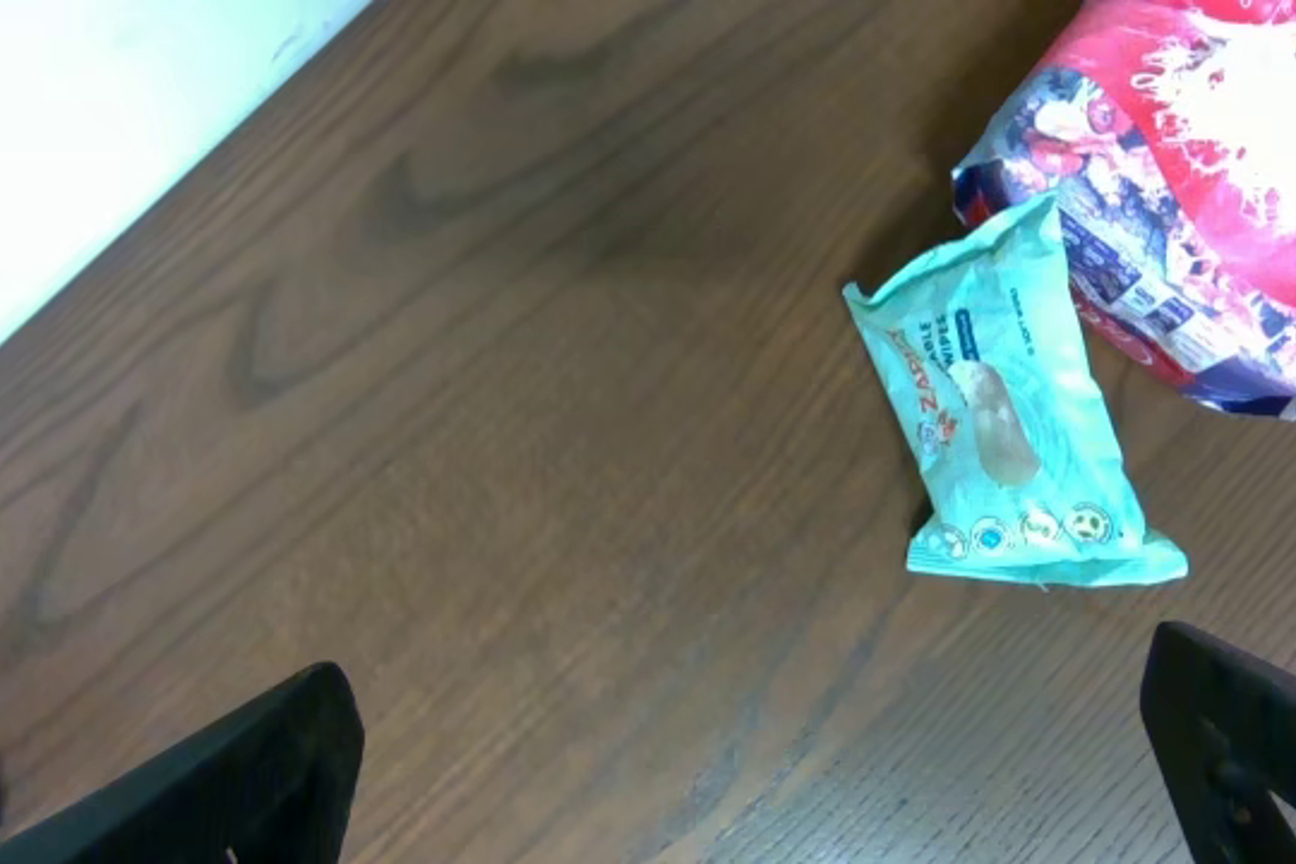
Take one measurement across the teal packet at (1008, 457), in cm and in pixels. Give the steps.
Real size ≈ 11.6 cm
Opposite edges: (933, 251), (1053, 582)
Size in pixels = √((1053 - 933)² + (582 - 251)²) = 352 px
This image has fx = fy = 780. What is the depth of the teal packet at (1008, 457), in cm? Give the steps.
Distance from the camera = focal length · real size / size in pixels = 780 · 11.6 / 352 = 25.7 cm
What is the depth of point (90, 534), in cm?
31.9
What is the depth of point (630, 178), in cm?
31.4
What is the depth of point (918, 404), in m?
0.27
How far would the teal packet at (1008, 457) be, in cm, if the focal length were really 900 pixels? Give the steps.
Distance from the camera = focal length · real size / size in pixels = 900 · 11.6 / 352 = 29.7 cm
